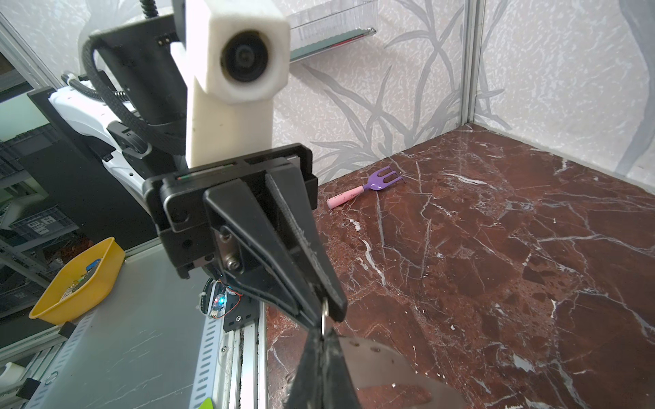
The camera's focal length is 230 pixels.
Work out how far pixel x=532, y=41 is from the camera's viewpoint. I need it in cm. around 52.2 cm
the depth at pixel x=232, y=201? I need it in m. around 0.114 m
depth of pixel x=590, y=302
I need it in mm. around 309 mm
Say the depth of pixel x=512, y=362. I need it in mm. around 289 mm
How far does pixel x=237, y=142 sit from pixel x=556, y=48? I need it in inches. around 27.8 in
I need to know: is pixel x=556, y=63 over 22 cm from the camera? yes
